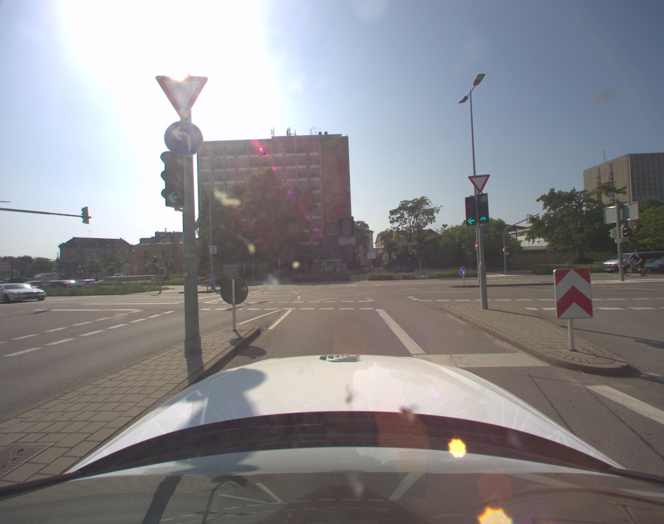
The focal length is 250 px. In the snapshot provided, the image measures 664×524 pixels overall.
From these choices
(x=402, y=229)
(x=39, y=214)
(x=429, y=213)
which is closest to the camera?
(x=39, y=214)

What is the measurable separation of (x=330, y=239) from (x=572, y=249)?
49.6 m

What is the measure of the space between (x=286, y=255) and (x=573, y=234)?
42.5 meters

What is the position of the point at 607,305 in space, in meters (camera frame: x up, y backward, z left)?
(-1.30, -7.27, -7.94)

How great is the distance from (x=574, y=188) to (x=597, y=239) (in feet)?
24.9

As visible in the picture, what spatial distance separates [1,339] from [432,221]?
61.7 meters

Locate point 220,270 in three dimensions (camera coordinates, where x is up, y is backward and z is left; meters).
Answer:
(-2.27, -57.14, 26.71)

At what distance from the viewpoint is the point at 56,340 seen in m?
6.04

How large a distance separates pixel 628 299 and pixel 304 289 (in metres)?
16.7

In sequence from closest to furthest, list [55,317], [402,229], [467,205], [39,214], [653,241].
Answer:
[467,205], [55,317], [39,214], [653,241], [402,229]

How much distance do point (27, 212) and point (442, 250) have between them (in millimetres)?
39991

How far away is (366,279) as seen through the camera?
3100 centimetres

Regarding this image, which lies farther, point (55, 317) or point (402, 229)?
point (402, 229)

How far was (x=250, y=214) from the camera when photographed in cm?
4224

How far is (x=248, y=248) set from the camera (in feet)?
132

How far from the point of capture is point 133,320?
8277mm

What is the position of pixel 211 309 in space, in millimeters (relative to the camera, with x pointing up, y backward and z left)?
(-1878, -9638, 4860)

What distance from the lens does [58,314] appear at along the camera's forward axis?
1068 cm

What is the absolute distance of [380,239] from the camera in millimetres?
69272

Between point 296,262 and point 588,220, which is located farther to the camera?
point 296,262

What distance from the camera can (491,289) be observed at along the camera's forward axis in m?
13.3

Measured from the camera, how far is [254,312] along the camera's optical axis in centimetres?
846

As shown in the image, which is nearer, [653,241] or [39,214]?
[39,214]
